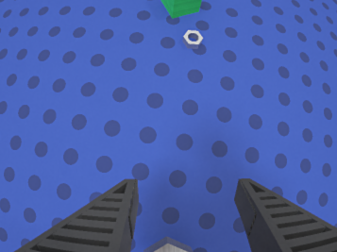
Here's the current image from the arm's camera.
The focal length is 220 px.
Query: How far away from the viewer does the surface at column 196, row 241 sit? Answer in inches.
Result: 6.4
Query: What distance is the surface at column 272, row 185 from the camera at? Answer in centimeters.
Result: 17.6
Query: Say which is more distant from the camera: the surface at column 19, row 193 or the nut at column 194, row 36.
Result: nut at column 194, row 36
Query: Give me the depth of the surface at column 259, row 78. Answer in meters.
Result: 0.199
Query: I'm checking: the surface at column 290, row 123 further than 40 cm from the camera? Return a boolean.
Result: False
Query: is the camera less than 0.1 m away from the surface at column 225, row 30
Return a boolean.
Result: False
